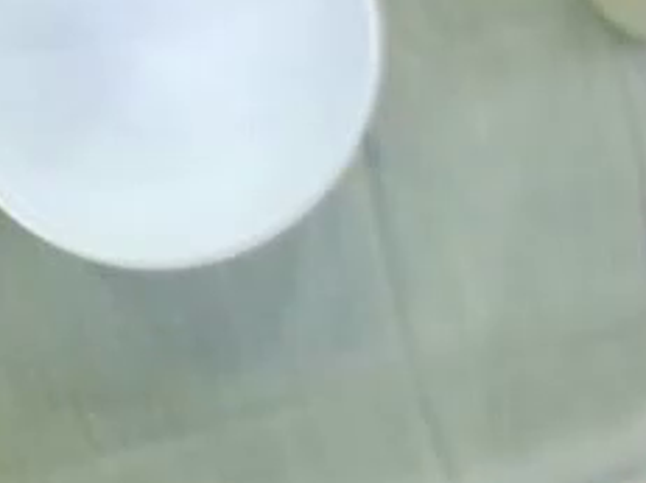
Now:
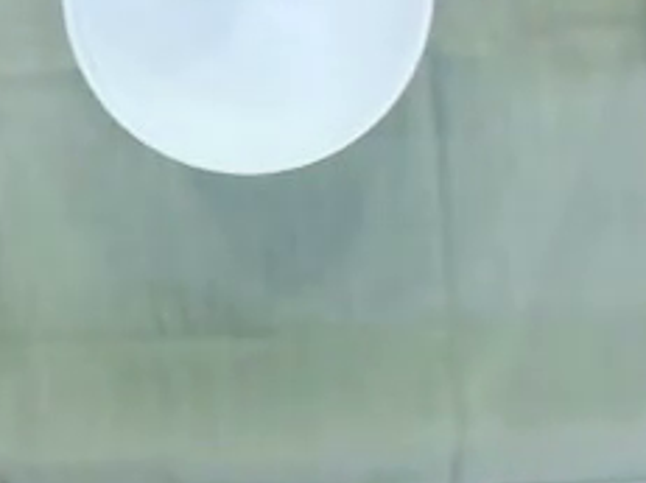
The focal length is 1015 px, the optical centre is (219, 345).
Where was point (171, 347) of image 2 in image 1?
[112, 465]
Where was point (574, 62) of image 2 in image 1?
[500, 62]
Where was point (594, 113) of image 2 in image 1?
[527, 113]
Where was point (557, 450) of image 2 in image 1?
[541, 476]
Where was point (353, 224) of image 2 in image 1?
[289, 286]
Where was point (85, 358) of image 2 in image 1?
out of view
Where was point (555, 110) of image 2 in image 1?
[486, 118]
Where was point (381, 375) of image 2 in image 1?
[348, 443]
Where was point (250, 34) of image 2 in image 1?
[156, 98]
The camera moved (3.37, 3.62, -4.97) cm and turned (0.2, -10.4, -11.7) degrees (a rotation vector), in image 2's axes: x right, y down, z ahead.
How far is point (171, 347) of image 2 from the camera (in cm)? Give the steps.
Match in image 1: (112, 465)
Lens distortion: small
Corrected for the turn = (112, 465) rotated by (-0.2, 10.4, 11.7) degrees = (273, 463)
Parallax in y = 463 - 347 = 116 px
Pixels from centre = 463 - 345 = 118 px
Depth = (focal length · move down - pixels from centre · move ahead) / parallax = (1015 · 3.62 - 118 · (-4.97)) / 116 = (3674.3 - (-586.46)) / 116 = 4260.76 / 116 = 36.7 cm
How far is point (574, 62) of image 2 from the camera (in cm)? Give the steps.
Match in image 1: (500, 62)
Lens distortion: too large to triangulate
Depth ≈ 33.2 cm
